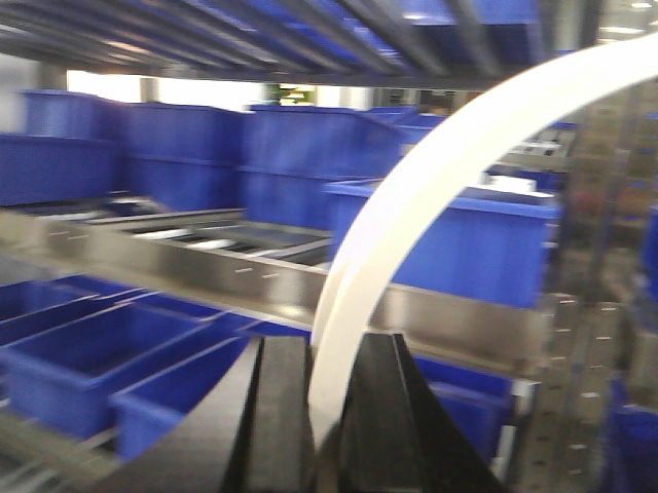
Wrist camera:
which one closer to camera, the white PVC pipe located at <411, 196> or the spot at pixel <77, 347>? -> the white PVC pipe located at <411, 196>
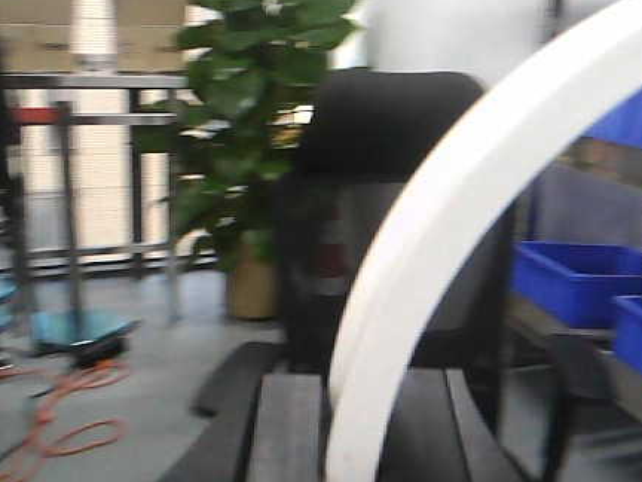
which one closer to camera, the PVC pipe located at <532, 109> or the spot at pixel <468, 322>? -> the PVC pipe located at <532, 109>
